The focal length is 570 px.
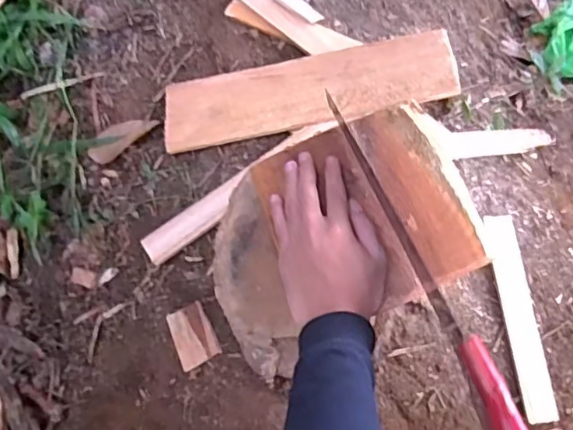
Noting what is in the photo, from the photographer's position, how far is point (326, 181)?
54.8cm

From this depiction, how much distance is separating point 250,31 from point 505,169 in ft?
1.364

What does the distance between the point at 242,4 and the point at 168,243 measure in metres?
0.363

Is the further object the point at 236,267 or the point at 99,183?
the point at 99,183

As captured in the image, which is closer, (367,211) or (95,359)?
(367,211)

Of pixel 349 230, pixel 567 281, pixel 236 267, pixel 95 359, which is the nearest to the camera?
pixel 349 230

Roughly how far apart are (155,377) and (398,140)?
402 millimetres

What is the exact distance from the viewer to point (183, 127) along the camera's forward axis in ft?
2.606

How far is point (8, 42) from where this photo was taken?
87.4 cm

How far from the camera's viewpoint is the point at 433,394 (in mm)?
636

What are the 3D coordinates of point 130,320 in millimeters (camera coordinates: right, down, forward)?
(-191, 131, 761)

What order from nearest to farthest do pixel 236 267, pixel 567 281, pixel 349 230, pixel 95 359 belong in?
pixel 349 230 < pixel 236 267 < pixel 567 281 < pixel 95 359

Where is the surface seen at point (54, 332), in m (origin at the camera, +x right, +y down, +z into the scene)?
(-0.306, 0.156, 0.827)

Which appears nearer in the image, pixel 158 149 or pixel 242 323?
pixel 242 323

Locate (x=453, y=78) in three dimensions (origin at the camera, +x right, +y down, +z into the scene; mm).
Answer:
(217, -176, 710)

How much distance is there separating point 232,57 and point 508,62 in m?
0.458

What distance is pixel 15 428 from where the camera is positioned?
799 mm

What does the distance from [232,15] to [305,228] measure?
44.8 centimetres

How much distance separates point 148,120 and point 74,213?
6.51 inches

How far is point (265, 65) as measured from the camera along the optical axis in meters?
0.803

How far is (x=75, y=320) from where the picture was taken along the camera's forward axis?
2.643 ft

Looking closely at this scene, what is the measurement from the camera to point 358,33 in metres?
0.830

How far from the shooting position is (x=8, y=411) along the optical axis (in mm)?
817
